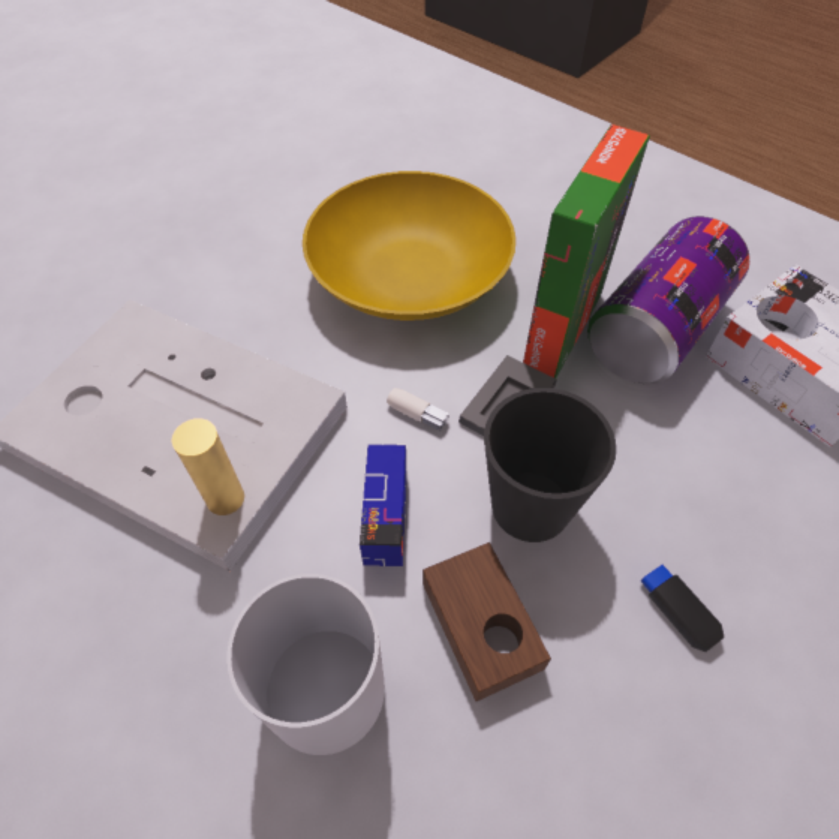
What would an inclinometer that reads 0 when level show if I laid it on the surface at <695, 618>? 0 deg
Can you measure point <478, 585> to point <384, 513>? 7 centimetres
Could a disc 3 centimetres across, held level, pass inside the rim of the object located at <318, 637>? yes
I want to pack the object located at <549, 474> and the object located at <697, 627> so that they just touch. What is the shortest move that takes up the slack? 5 centimetres
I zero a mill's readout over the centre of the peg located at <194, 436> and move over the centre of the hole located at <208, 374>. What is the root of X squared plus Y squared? 10 centimetres
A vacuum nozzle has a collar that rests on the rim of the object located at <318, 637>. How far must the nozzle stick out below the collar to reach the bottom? 8 centimetres
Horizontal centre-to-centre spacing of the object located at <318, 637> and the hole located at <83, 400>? 25 centimetres
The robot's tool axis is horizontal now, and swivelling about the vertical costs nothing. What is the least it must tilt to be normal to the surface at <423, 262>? 90 deg
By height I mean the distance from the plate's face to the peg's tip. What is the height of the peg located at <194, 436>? 7 centimetres
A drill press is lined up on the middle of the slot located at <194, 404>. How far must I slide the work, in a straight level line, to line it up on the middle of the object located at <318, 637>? 20 centimetres
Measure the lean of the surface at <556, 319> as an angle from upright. 0 deg
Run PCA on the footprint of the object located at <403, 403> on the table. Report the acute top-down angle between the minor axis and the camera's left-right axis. 58 deg
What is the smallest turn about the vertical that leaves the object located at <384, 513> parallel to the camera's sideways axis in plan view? 88 deg
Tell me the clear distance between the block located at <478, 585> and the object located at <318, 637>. 4 centimetres
